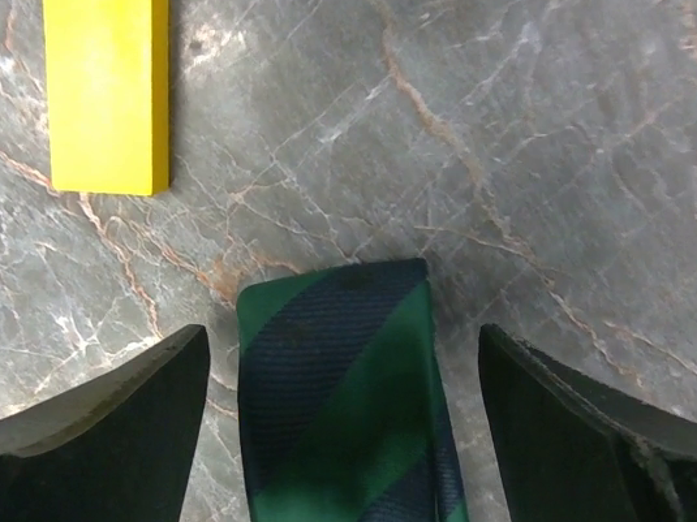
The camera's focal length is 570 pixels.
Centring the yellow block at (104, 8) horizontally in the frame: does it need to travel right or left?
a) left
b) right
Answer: b
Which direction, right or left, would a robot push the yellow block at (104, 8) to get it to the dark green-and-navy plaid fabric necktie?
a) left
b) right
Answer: b
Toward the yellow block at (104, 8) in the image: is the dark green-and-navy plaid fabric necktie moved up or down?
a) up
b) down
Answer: a
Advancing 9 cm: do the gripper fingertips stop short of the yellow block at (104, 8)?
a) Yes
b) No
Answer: b
